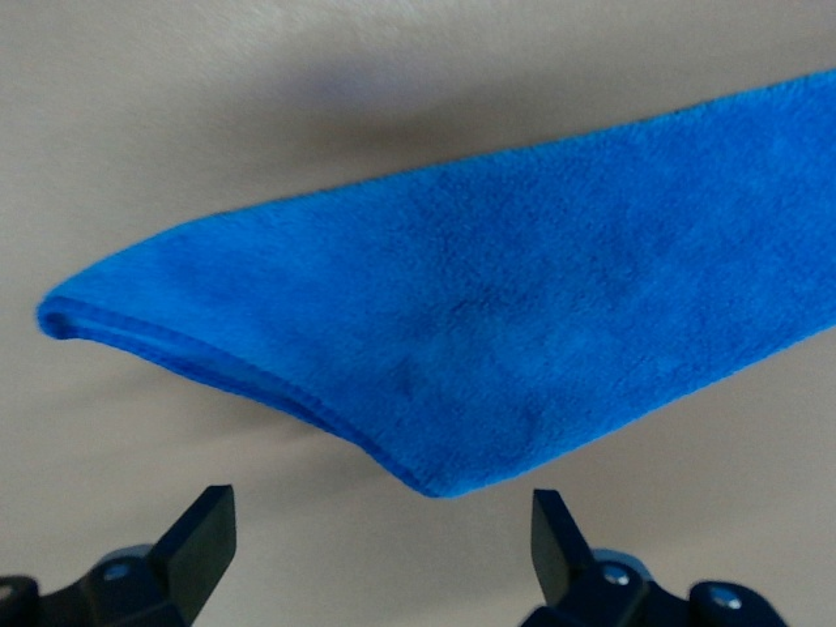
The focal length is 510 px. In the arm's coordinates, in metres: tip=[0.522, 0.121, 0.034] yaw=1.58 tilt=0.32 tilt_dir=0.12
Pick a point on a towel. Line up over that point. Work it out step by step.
Towel: pixel (472, 316)
Where the gripper would land: (388, 457)
Offset right in the picture ~ 0.029 m
Offset up in the picture ~ 0.053 m
Picture right, in the arm's axes = (cos(yaw), sin(yaw)) = (cos(1.58), sin(1.58)) = (-0.009, 1.000)
Picture up, in the arm's axes = (-sin(yaw), cos(yaw)) = (-1.000, -0.009)
Move = offset right * picture right + offset up * picture up = 0.029 * (-0.009, 1.000) + 0.053 * (-1.000, -0.009) = (-0.053, 0.029) m
Goal = tip + move = (0.522, 0.121) + (-0.053, 0.029) = (0.469, 0.150) m
Distance to move = sqrt((-0.053)**2 + 0.029**2) = 0.060 m
Lined up before moving (within 0.02 m)? 0.060 >= 0.02, so no
